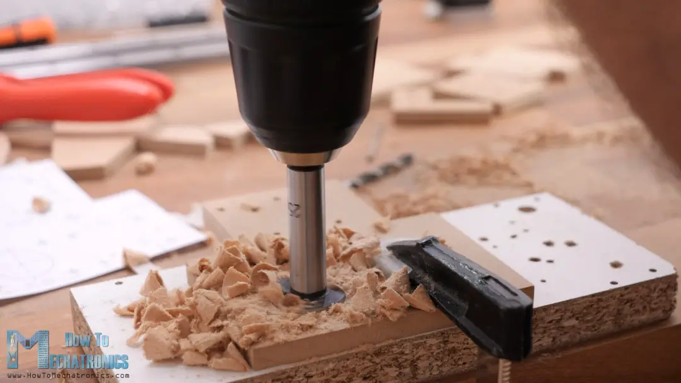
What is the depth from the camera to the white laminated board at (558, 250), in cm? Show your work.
Edge pixels: (442, 214), (675, 273)
Physical size across the line of sight ≈ 7.7 cm
Size in pixels = √((675 − 442)² + (273 − 214)²) = 240 px
Focal length ≈ 1540 px
Depth = focal length × physical size ÷ size in pixels = 1540 × 7.7 ÷ 240 = 49.4 cm
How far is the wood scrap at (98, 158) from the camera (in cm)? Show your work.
Edge pixels: (51, 148), (135, 148)
Physical size across the line of sight ≈ 3.4 cm
Size in pixels = 135 − 51 = 84 px
Depth = focal length × physical size ÷ size in pixels = 1540 × 3.4 ÷ 84 = 62.3 cm
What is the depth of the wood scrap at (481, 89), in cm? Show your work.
Edge pixels: (432, 84), (542, 99)
Physical size across the line of sight ≈ 5.5 cm
Size in pixels = √((542 − 432)² + (99 − 84)²) = 111 px
Depth = focal length × physical size ÷ size in pixels = 1540 × 5.5 ÷ 111 = 76.3 cm
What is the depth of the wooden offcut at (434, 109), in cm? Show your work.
Edge pixels: (390, 105), (493, 105)
Physical size across the line of sight ≈ 4.8 cm
Size in pixels = 493 − 390 = 103 px
Depth = focal length × physical size ÷ size in pixels = 1540 × 4.8 ÷ 103 = 71.8 cm
